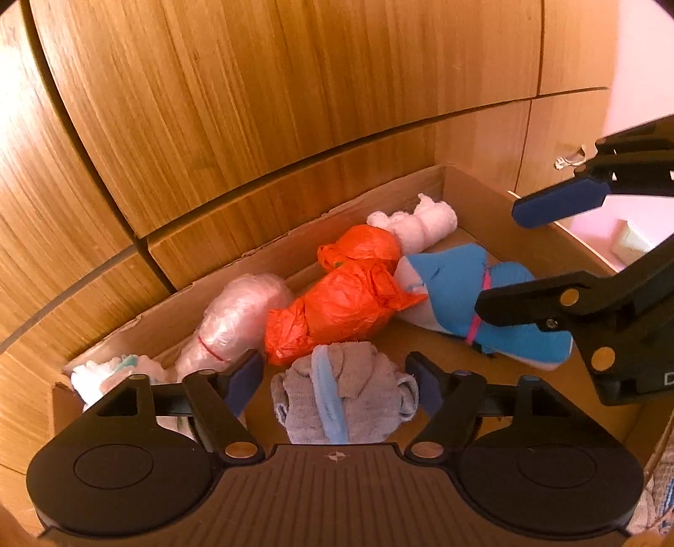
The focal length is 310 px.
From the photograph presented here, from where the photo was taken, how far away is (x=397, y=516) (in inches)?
1.61

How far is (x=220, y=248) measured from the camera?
16.4cm

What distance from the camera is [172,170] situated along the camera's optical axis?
12.6 centimetres

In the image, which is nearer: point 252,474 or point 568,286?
point 252,474

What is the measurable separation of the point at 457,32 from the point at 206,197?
178mm

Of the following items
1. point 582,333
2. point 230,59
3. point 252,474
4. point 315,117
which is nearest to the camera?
point 252,474

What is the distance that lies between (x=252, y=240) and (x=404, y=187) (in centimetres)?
10.0

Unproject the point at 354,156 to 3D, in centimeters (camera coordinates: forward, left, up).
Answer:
(17.3, -0.8, 7.4)

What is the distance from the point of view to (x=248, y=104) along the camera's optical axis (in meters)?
0.12

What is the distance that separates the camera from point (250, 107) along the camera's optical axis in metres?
0.12

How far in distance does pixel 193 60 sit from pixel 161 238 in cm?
8.9

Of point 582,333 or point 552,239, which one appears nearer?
point 582,333

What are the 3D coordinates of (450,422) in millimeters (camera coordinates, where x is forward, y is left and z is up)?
(68, -27, -34)

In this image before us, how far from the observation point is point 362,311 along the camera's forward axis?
0.14 meters

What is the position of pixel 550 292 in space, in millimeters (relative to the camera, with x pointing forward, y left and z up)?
(94, -76, -4)

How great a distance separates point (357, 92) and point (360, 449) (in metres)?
0.16

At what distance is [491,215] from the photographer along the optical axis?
0.607 ft

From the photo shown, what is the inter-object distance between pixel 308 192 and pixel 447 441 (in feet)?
0.48

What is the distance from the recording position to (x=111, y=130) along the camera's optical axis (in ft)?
0.32

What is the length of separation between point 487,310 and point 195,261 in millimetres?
148

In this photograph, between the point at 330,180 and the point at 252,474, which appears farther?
the point at 330,180

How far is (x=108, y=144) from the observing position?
0.10 meters

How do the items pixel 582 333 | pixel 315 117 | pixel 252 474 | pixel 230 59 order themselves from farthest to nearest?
pixel 315 117
pixel 230 59
pixel 582 333
pixel 252 474
